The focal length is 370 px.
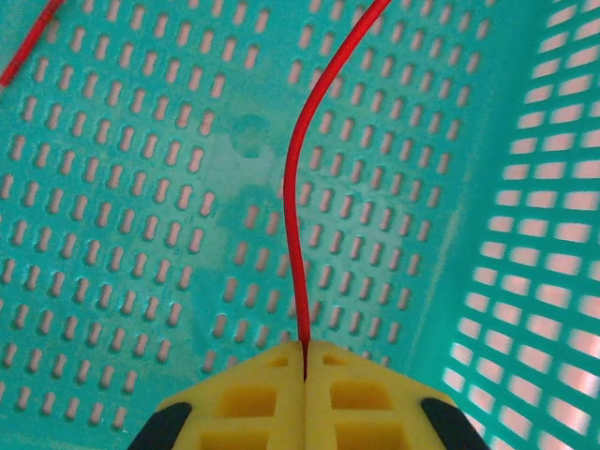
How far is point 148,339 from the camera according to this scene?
0.143m

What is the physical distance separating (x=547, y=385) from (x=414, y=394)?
71 millimetres

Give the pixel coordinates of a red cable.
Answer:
(291, 186)

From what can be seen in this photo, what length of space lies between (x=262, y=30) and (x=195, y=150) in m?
0.054

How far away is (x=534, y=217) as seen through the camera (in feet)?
0.425

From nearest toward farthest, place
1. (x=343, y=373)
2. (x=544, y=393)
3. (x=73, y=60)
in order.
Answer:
(x=343, y=373), (x=544, y=393), (x=73, y=60)

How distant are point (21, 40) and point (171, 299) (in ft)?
0.358

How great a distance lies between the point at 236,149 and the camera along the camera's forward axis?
144 mm

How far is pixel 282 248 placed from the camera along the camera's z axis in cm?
14.7

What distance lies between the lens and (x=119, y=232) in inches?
5.50

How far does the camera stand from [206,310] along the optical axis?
0.145m

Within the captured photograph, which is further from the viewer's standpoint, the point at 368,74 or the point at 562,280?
the point at 368,74

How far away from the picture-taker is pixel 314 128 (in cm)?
14.8

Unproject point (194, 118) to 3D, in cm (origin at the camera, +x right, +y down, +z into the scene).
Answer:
(-4.1, -4.1, 14.1)

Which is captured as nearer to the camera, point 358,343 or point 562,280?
point 562,280

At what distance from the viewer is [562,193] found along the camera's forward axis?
0.123 metres

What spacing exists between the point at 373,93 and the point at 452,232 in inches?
2.63

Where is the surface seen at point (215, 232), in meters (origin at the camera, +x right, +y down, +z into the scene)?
(-0.033, 0.003, 0.144)
